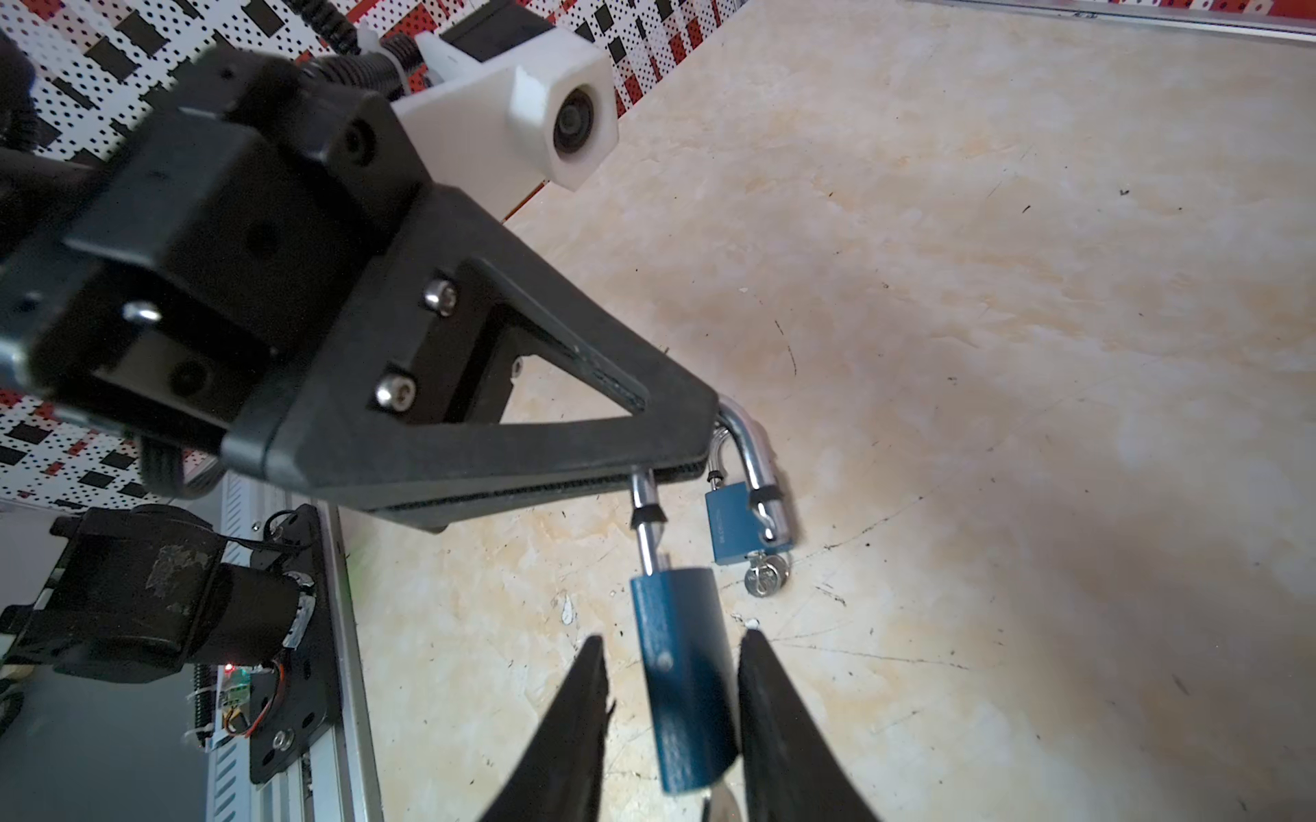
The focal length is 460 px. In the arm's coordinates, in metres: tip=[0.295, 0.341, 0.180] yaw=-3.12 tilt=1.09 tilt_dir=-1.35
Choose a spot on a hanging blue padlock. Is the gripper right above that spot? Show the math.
Hanging blue padlock: at (683, 676)
Going straight down, the gripper lands at: (661, 665)
Gap right in the image ≈ 0.008 m
Gap up in the image ≈ -0.003 m
Image right, in the arm's axes = (cos(yaw), sin(yaw)) = (cos(-3.12), sin(-3.12)) = (-1.000, -0.022)
Image up, in the arm's axes = (-sin(yaw), cos(yaw)) = (0.022, -1.000)
Move = gap right · image right + gap up · image up = 0.008 · (-1.000, -0.022) + (-0.003) · (0.022, -1.000) = (-0.008, 0.003) m
Goal = tip + move = (0.295, 0.341) + (-0.008, 0.003) = (0.287, 0.344) m
Distance to move = √((-0.008)² + 0.003²) = 0.009 m
Lined up (within 0.02 m)? 0.009 < 0.02, so yes
